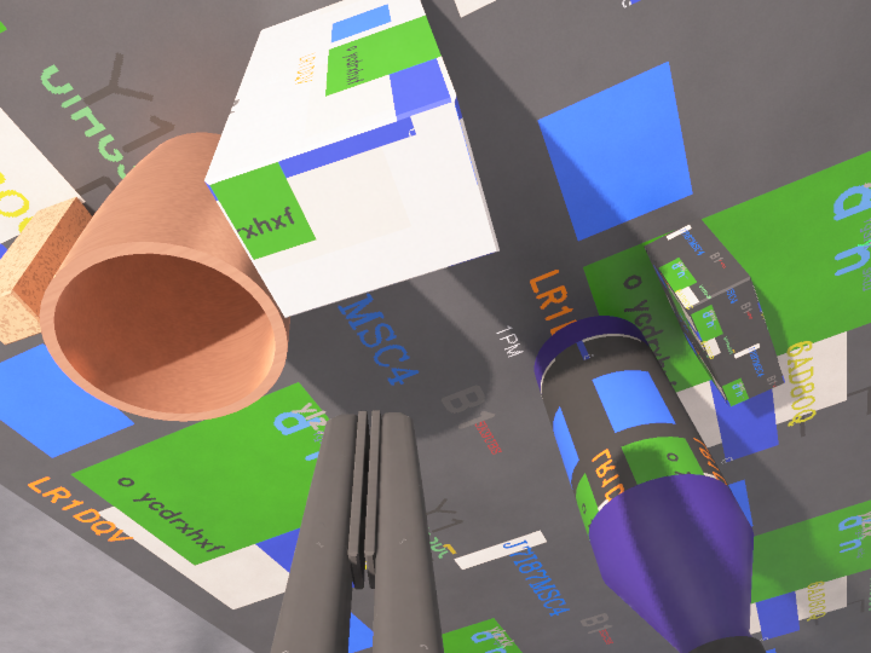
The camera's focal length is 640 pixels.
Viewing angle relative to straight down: 39°
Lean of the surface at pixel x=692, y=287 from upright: 0°
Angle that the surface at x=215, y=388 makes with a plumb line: 0°
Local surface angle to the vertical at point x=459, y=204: 90°
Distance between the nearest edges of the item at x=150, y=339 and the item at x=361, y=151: 0.015 meters
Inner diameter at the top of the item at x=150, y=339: 0.065 meters
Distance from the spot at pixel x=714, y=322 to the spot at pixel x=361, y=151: 0.199 meters
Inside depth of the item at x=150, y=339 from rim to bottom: 0.088 meters
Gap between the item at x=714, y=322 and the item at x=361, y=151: 0.127 meters
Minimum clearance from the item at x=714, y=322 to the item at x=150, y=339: 0.162 meters
